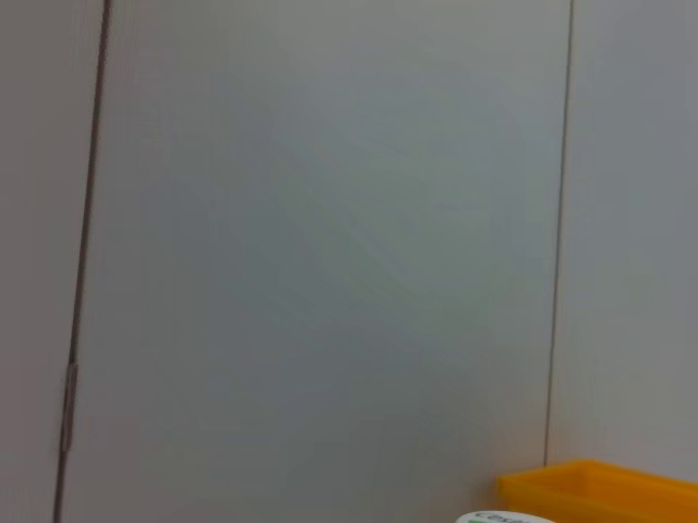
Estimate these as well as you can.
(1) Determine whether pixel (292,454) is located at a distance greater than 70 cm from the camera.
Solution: Nope.
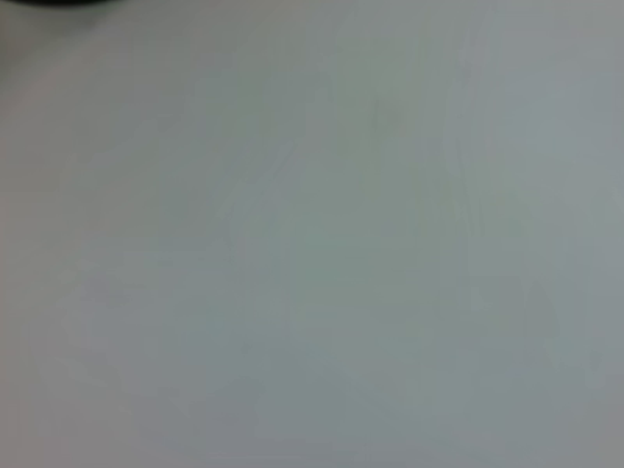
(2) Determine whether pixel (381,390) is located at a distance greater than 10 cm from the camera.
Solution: Yep.
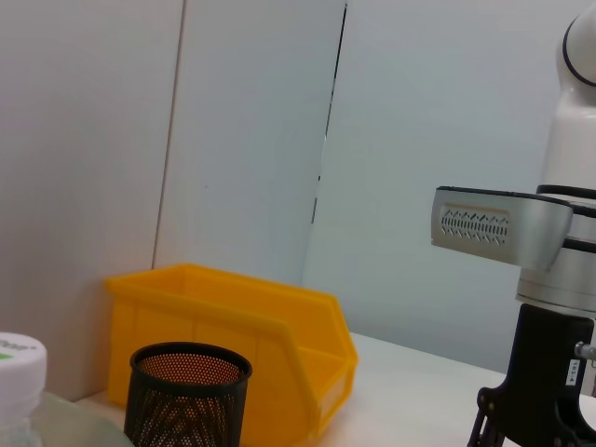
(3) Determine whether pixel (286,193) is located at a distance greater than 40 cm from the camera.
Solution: Yep.
